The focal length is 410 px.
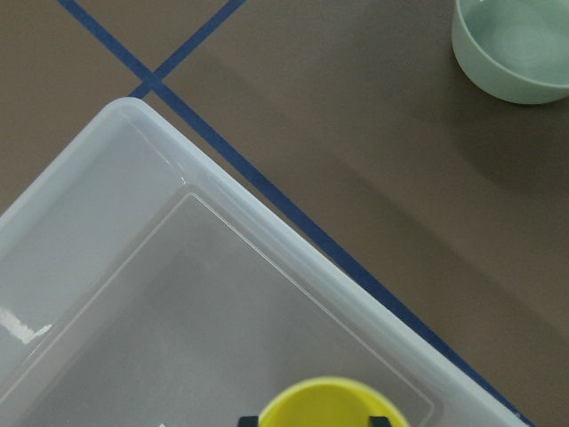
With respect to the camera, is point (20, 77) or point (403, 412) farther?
point (20, 77)

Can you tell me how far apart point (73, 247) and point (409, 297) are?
205 mm

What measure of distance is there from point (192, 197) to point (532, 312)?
23.1 centimetres

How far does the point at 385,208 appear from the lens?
27.5 centimetres

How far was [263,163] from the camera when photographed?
28.8 centimetres

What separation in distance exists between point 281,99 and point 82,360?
0.221 metres

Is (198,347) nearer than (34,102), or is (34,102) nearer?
(198,347)

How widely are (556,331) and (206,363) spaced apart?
0.711ft

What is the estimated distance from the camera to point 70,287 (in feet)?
0.871

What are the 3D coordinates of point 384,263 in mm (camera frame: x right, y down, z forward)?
(64, 31, 267)

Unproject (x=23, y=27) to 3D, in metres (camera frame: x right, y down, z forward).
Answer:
(-0.208, -0.150, 0.326)

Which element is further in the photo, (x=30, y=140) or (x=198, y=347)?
(x=30, y=140)

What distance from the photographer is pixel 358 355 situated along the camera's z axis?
10.07 inches

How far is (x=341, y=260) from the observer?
27.0 centimetres

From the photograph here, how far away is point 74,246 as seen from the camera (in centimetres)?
23.9

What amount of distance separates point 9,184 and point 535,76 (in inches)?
15.00

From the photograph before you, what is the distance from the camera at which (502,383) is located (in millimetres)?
247

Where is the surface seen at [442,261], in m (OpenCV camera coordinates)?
(0.101, 0.029, 0.265)

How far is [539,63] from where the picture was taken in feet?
0.944

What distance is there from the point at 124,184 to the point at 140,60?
127 mm

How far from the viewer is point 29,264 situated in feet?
0.712
